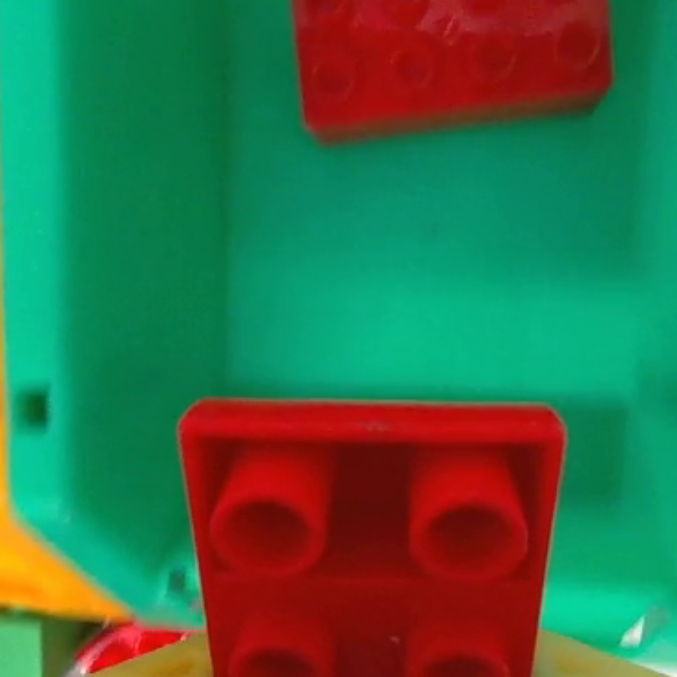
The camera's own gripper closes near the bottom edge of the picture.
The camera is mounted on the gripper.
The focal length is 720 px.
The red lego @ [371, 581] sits 3.5 centimeters from the gripper's fingertips.
